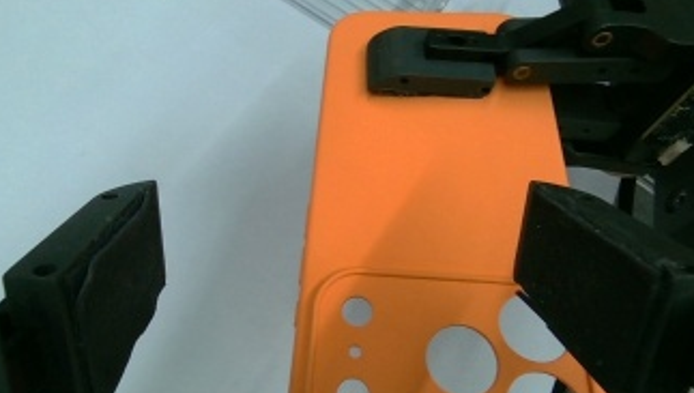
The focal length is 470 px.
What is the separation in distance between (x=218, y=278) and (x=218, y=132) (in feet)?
0.266

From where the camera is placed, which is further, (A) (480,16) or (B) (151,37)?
(B) (151,37)

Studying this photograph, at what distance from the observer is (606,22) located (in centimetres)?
13.6

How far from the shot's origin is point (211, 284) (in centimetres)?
21.6

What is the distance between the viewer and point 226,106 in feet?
0.847

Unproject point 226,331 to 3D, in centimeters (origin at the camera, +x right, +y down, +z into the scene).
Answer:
(-5.6, 6.2, 21.0)

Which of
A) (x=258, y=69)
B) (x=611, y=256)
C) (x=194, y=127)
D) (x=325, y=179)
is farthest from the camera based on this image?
(x=258, y=69)

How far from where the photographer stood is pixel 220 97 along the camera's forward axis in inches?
10.21

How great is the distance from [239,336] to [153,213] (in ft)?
0.439

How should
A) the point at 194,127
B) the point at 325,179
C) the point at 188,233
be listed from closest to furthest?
the point at 325,179 → the point at 188,233 → the point at 194,127

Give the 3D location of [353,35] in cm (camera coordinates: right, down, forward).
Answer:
(0.2, -5.8, 17.1)

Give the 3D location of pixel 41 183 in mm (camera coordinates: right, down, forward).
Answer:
(-146, -6, 213)

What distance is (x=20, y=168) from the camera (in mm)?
212

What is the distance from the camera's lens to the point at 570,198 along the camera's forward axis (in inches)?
3.63

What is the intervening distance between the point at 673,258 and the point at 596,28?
3.50 inches

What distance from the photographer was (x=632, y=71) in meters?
0.152

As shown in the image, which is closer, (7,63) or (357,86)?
(357,86)

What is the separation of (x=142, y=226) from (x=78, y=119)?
181mm

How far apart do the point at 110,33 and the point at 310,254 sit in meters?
0.210

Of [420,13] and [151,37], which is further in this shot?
[151,37]

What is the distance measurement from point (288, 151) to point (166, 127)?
67 millimetres

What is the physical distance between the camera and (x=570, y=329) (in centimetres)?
8.7

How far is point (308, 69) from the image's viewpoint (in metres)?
0.284
